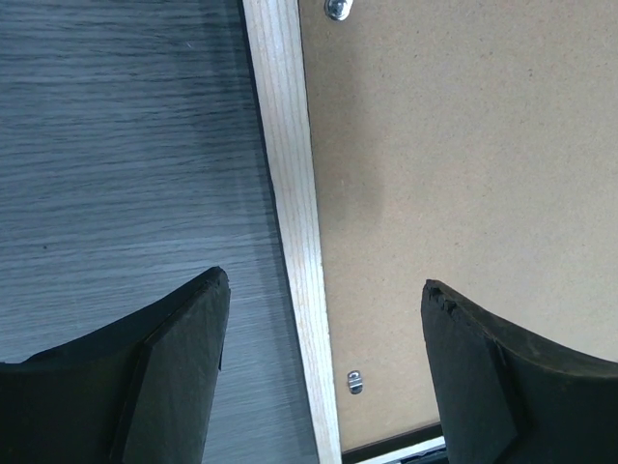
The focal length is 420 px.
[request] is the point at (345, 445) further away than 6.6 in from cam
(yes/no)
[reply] Yes
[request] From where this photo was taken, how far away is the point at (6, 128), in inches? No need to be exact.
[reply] 5 in
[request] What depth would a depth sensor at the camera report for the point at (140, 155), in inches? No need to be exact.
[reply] 6 in
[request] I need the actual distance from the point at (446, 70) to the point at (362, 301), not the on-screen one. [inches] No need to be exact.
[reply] 5 in
